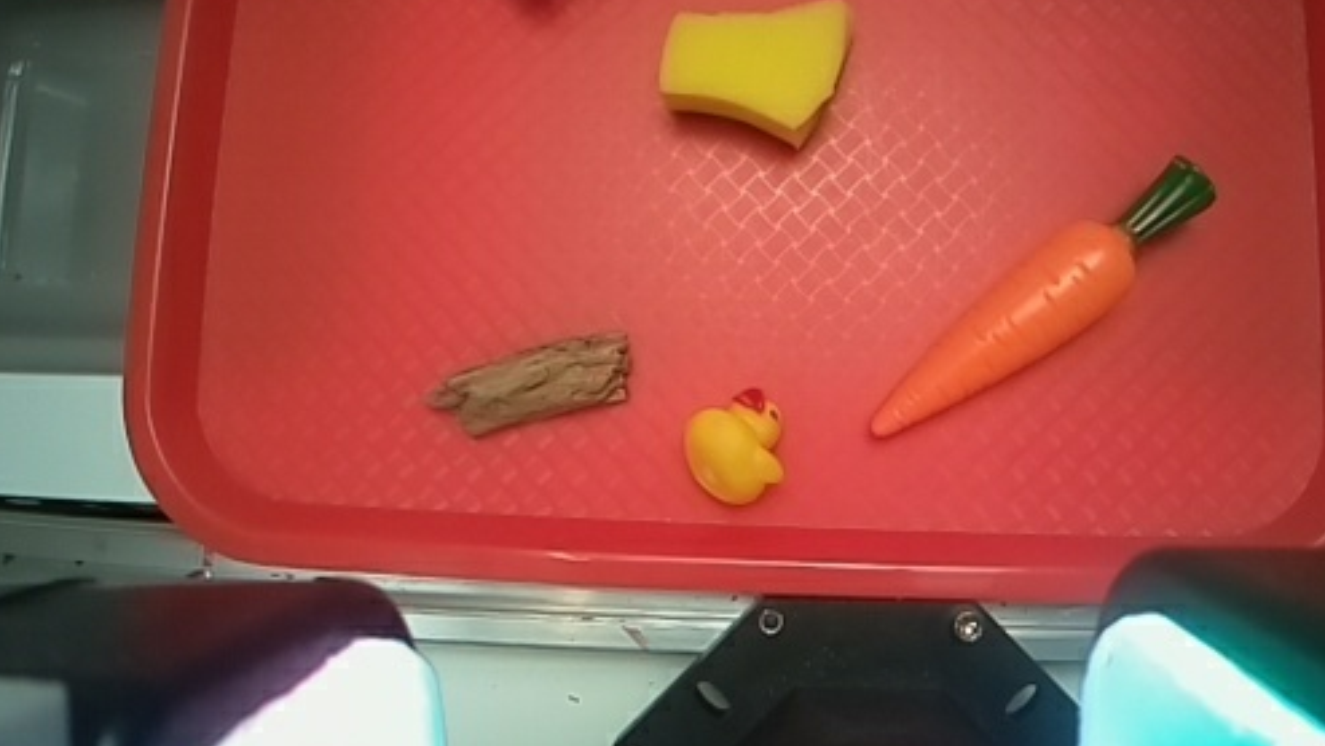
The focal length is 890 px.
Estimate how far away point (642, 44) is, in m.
0.32
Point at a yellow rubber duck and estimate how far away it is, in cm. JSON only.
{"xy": [728, 438], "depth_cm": 28.3}
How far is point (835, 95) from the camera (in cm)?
30.9
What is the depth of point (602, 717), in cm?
29.5
